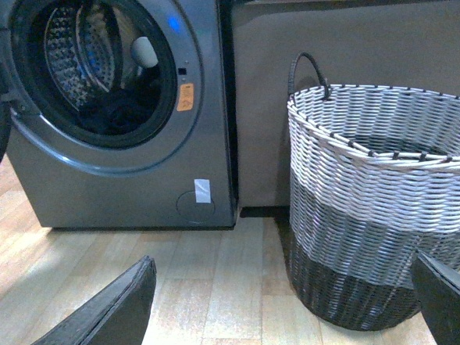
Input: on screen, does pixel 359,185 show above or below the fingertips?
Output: above
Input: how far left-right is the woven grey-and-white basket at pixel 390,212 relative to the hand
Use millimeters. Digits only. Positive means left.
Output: -202
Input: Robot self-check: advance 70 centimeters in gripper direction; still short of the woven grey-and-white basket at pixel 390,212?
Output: no
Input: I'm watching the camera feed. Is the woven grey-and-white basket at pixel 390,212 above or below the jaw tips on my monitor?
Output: above
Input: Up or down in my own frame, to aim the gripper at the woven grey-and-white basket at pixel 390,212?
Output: down
